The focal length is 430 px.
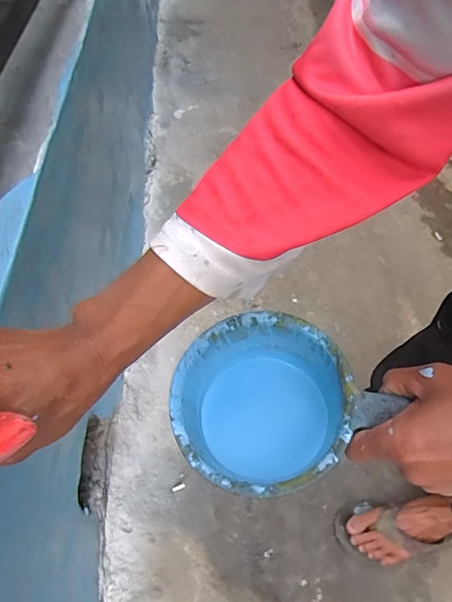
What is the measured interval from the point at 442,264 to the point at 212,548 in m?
1.02

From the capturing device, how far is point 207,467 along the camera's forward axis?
32.2 cm

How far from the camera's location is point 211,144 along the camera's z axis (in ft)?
5.33

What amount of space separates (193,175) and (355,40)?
1338 millimetres

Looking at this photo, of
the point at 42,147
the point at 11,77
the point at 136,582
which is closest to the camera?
the point at 42,147

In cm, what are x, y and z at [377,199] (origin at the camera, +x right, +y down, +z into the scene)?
(9.6, -6.4, 27.5)

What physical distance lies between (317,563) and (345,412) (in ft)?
2.08

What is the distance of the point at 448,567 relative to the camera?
813 mm

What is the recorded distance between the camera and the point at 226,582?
0.78m

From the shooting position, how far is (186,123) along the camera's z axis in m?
1.68

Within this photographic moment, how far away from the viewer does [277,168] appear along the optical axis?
259 mm

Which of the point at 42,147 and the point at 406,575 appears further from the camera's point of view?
the point at 406,575

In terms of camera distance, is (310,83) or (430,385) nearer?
(310,83)

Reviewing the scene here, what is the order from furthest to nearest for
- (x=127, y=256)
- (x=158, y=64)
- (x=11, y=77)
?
1. (x=158, y=64)
2. (x=127, y=256)
3. (x=11, y=77)

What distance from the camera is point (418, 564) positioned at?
0.81m

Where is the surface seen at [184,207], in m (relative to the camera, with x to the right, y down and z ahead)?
(-0.027, -0.059, 0.275)

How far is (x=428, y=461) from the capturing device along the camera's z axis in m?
0.28

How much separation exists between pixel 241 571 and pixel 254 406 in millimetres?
555

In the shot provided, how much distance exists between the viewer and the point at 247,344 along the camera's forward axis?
1.329ft

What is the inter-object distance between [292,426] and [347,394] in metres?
0.09

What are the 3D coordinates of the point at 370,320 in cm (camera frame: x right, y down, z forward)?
(39.3, 5.4, 118.1)

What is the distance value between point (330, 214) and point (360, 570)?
78.9cm

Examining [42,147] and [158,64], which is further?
[158,64]
